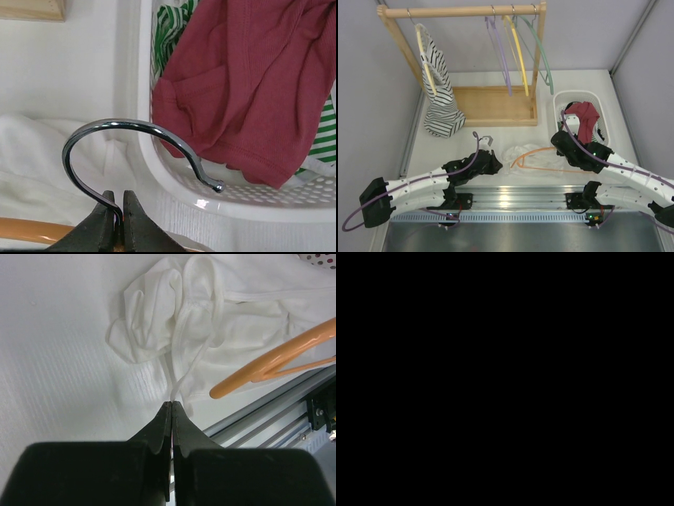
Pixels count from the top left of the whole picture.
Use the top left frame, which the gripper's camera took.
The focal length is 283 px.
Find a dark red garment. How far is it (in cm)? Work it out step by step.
Pixel: (242, 85)
Edge pixels: (184, 31), (328, 94)
Size in pixels = sqrt((328 - 184)**2 + (94 - 31)**2) = 157 px
Real size ~ 14.4 cm
Distance from the camera = focal length * real size / size in pixels = 283 * 14.4 / 157 = 26.0 cm
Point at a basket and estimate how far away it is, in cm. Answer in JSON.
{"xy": [270, 196], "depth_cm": 25.2}
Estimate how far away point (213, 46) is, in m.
0.26
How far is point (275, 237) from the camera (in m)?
0.31
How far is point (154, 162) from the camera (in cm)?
22.0
